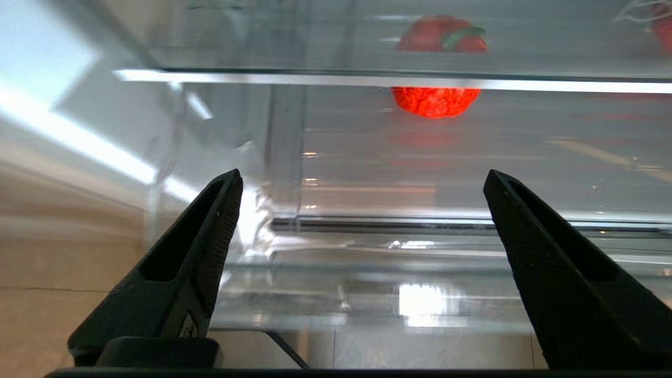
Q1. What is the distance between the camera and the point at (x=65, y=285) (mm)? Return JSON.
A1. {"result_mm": 1131}

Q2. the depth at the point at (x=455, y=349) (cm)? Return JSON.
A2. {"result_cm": 104.0}

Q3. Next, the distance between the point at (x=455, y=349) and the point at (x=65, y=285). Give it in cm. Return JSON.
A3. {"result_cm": 129.6}

